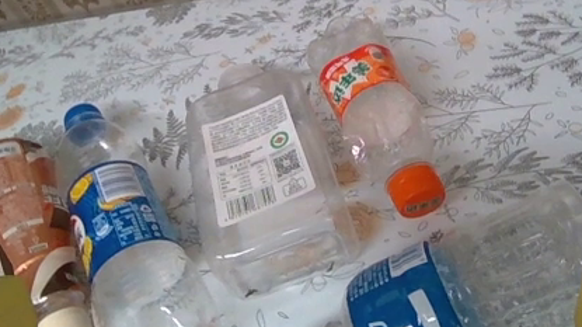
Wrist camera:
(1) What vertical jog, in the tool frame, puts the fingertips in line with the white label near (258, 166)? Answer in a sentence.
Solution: The TCP, moving up or down in the gripper's own frame to center on the white label near (258, 166), needs to go 113 mm down.
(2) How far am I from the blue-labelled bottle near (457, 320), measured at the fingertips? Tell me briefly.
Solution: 169 mm away.
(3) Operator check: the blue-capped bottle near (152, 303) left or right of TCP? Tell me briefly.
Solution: Left, no doubt.
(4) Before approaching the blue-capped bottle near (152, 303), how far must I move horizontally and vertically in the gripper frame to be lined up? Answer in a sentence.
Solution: Move 78 mm to the left and 153 mm down.
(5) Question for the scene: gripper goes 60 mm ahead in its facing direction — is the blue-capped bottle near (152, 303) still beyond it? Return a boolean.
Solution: true
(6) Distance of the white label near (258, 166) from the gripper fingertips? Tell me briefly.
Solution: Approximately 244 mm.
